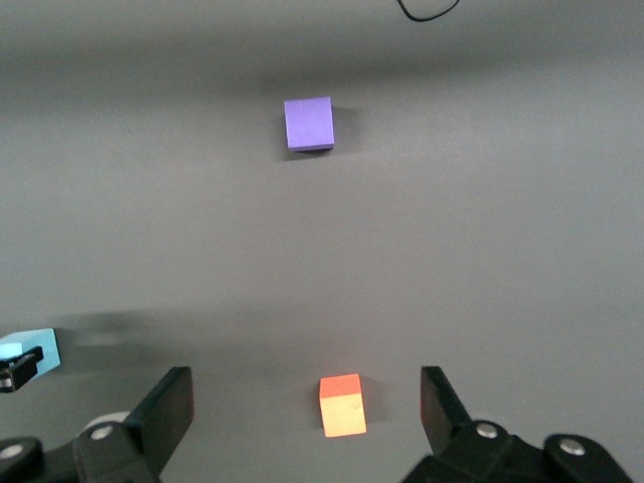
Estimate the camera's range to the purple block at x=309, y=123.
20.2 inches.
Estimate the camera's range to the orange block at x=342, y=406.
22.1 inches.
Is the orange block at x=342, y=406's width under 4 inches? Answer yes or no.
Yes.
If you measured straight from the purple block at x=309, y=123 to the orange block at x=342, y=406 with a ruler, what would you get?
15.7 inches.
